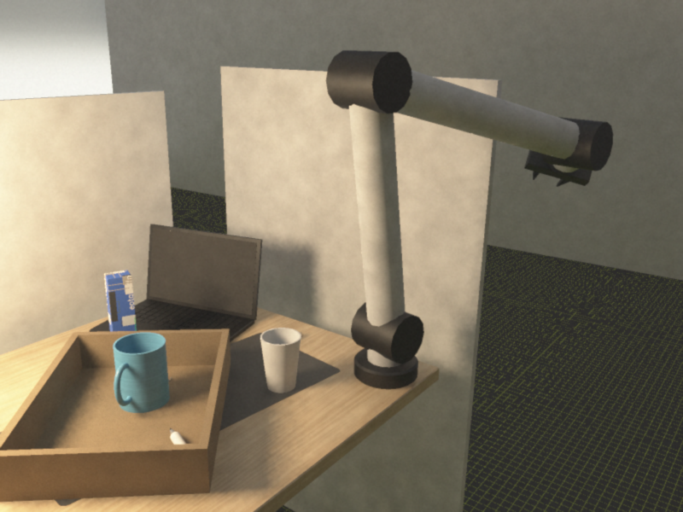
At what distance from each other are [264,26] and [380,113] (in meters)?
4.368

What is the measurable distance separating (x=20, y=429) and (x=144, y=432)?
18.8 centimetres

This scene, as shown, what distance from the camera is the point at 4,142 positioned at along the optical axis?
132.8 cm

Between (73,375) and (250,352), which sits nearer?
(73,375)

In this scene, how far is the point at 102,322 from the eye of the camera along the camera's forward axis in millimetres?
1456

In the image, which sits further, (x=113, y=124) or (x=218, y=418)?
(x=113, y=124)

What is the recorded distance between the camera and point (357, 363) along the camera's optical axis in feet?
4.099

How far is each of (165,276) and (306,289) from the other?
1.163 ft

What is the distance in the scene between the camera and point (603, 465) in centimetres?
215.7

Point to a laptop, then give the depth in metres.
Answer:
(199, 282), 1.535 metres

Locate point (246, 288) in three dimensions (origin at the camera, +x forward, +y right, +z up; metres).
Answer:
(1.489, -0.219, -0.076)

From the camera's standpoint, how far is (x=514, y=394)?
2.584m

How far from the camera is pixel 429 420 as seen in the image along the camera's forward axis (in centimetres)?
153.7

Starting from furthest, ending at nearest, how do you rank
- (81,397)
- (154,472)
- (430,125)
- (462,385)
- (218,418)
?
(462,385) > (430,125) > (81,397) > (218,418) > (154,472)

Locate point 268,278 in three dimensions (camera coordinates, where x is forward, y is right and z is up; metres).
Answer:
(1.746, -0.197, -0.061)

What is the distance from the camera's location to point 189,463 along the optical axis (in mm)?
915

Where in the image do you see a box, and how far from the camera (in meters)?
(120, 301), 1.277 meters

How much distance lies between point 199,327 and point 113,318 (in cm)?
21.2

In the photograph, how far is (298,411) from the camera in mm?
1144
